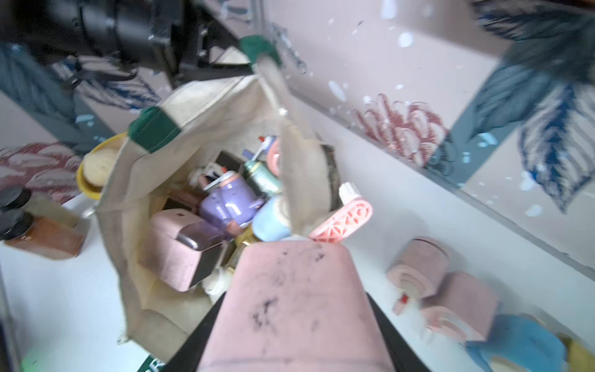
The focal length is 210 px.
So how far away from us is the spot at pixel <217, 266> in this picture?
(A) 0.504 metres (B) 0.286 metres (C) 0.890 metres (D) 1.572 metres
(B)
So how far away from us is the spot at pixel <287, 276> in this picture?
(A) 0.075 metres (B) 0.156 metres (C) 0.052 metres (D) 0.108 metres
(A)
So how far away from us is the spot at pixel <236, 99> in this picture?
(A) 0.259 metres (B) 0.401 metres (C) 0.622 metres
(A)
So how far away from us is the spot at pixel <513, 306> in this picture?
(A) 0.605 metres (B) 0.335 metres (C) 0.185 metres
(B)
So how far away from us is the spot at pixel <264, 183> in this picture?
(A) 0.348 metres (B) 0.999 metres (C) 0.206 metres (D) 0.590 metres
(A)
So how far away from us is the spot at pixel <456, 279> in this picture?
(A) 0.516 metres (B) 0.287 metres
(B)
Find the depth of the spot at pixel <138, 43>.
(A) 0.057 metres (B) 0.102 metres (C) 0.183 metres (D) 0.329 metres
(C)
